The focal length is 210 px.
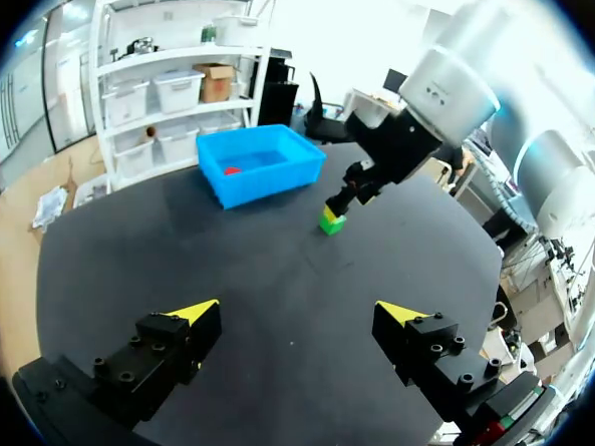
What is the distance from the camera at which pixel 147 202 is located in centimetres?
32.4

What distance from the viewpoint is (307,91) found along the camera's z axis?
2.036 meters

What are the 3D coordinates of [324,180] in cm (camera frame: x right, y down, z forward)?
(6.4, -9.9, 49.0)

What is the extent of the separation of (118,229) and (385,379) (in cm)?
47.7

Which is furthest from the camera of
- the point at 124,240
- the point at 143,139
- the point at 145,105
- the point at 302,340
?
the point at 143,139

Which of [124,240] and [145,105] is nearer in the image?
[124,240]

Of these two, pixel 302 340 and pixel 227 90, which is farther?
pixel 227 90

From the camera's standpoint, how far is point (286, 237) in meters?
0.347

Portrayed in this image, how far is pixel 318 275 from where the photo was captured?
31.0 centimetres

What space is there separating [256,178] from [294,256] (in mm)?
145

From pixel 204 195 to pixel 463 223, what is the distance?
2.430 ft

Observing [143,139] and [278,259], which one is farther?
[143,139]

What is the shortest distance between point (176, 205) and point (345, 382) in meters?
0.386

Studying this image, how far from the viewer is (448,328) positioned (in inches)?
2.35

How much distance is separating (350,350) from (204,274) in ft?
0.737

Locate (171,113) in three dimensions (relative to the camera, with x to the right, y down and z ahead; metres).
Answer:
(-0.781, -0.682, 1.013)

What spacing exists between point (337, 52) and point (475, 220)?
2.341 m

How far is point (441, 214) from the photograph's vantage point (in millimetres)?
533

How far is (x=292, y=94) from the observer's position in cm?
157.6

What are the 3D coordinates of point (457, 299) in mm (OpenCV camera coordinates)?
(333, 157, 328)

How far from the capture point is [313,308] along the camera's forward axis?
0.271 metres

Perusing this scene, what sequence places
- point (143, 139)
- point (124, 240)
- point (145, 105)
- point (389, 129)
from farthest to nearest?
point (143, 139), point (145, 105), point (124, 240), point (389, 129)

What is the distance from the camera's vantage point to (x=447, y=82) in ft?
0.402
